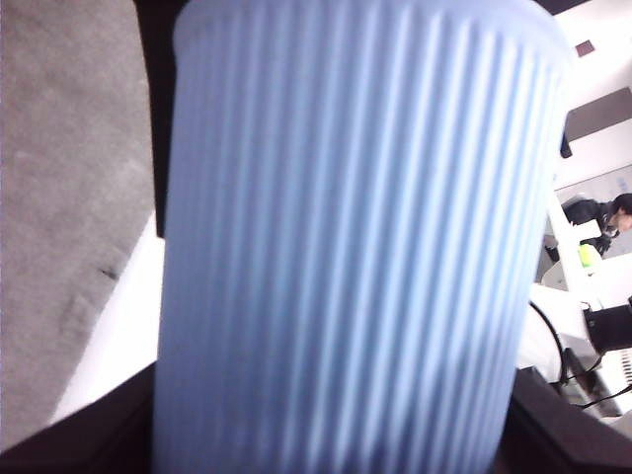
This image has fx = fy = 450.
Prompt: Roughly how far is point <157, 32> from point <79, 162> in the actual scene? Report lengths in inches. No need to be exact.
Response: About 7 in.

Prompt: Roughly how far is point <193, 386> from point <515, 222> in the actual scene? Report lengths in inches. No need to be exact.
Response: About 2 in.

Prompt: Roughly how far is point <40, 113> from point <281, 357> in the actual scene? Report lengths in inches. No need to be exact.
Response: About 9 in.

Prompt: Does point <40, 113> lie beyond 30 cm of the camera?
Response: Nope.

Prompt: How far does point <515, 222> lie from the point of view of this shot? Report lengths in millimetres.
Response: Approximately 66 mm.

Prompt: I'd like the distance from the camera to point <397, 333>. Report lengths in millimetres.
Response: Somewhere near 61 mm.

